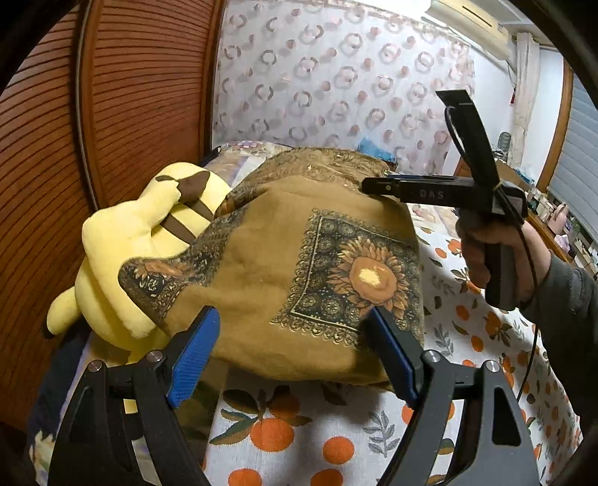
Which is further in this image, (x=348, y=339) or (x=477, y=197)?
(x=477, y=197)

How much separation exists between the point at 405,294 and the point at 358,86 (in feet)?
6.568

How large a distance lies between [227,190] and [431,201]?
16.21 inches

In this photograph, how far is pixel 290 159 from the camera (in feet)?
0.849

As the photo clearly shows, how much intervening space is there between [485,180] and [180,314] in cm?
25.2

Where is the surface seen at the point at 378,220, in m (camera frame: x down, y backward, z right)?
(-0.026, -0.179, 0.069)

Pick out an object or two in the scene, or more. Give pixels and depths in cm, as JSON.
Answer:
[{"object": "folded brown garment", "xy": [284, 269], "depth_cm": 13.8}, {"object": "slatted wooden door", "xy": [131, 94], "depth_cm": 41.1}, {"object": "orange-print sheet", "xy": [299, 430], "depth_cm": 11.0}, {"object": "yellow plush toy", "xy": [142, 247], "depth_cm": 28.7}, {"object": "patterned curtain", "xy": [336, 75], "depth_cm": 144.1}]

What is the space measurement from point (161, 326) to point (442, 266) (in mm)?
310

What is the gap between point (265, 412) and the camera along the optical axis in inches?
4.60

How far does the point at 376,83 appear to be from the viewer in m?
1.446

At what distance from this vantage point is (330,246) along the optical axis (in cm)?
14.8

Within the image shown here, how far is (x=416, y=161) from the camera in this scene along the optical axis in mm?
1826

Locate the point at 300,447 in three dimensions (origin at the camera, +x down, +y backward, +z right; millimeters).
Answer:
(116, -102, 4)

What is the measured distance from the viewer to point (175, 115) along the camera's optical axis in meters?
0.688

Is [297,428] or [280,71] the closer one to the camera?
[297,428]

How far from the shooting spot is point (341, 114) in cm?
167.0

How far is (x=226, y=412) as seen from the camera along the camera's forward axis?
112mm

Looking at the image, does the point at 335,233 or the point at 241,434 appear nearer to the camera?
the point at 241,434
